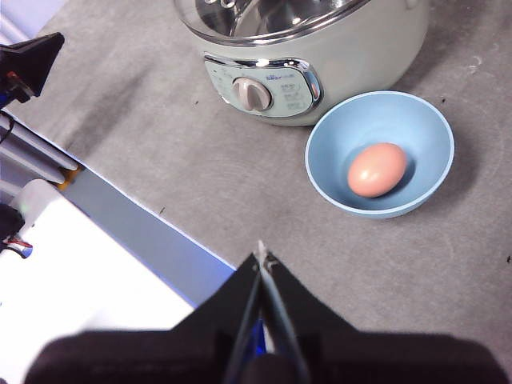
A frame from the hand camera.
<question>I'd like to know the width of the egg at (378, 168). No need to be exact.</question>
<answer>6 centimetres.</answer>
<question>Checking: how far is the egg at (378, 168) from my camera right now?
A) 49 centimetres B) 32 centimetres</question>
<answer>B</answer>
